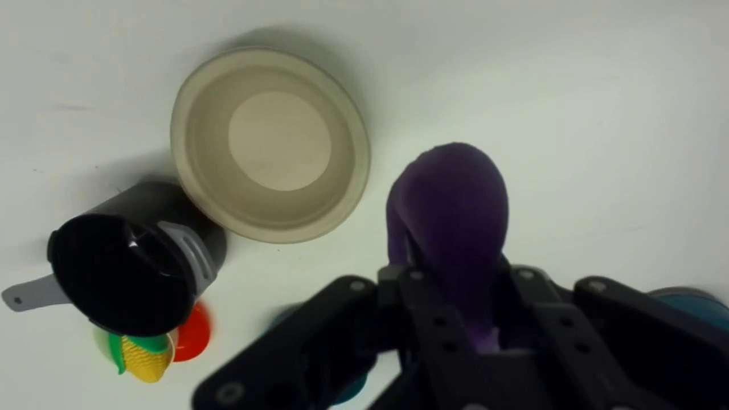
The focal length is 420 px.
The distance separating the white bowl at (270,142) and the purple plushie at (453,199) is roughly 24.2 centimetres.
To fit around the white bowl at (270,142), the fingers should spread 15.2 centimetres.
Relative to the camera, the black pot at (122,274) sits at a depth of 36.3 centimetres.
